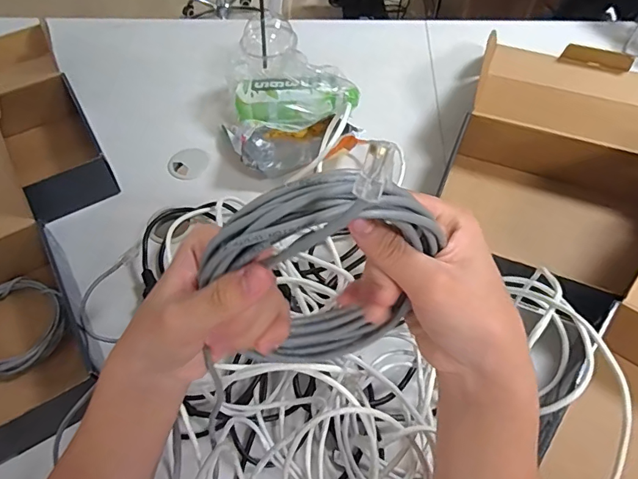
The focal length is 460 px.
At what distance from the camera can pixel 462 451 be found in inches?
11.54

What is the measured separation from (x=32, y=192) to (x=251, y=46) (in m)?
0.402

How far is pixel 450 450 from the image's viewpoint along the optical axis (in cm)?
30.0

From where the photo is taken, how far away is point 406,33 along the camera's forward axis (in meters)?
0.920

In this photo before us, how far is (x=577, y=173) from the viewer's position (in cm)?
66.2

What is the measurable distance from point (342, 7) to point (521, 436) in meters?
2.268

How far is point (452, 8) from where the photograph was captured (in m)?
2.058

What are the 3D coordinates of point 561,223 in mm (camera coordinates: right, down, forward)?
(329, -21, 656)

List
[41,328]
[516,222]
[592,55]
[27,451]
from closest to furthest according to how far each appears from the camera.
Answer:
[27,451] → [41,328] → [516,222] → [592,55]

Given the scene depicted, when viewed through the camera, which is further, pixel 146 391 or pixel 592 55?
pixel 592 55

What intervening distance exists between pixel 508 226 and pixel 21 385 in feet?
2.134

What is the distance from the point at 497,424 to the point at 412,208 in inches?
5.55

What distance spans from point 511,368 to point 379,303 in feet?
0.253

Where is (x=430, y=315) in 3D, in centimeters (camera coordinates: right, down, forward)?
(5.8, 4.0, 24.8)

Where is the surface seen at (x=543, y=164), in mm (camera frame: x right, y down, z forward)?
(314, -106, 676)

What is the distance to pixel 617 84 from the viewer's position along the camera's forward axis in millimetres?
825

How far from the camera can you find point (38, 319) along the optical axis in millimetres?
558

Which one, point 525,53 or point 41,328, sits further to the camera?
point 525,53

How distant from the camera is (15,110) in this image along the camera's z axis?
2.324 feet

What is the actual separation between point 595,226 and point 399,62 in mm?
430

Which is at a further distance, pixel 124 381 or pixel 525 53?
pixel 525 53

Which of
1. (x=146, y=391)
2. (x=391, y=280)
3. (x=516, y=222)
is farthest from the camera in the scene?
(x=516, y=222)

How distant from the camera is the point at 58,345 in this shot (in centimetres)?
53.4
